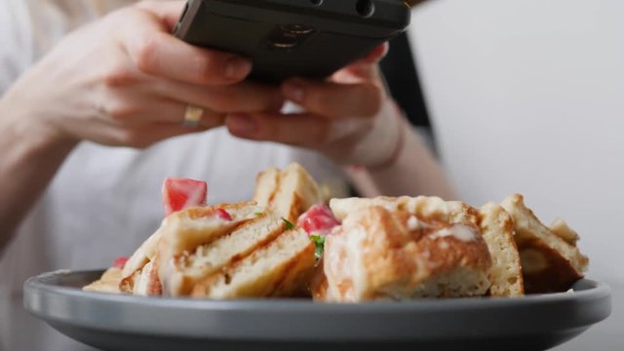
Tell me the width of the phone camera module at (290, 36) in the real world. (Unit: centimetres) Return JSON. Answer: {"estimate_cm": 1.3}
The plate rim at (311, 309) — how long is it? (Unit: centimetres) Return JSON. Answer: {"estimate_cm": 20.4}
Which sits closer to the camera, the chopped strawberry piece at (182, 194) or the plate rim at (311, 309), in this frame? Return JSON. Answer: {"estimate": "plate rim"}
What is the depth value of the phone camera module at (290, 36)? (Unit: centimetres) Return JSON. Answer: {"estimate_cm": 62.7}
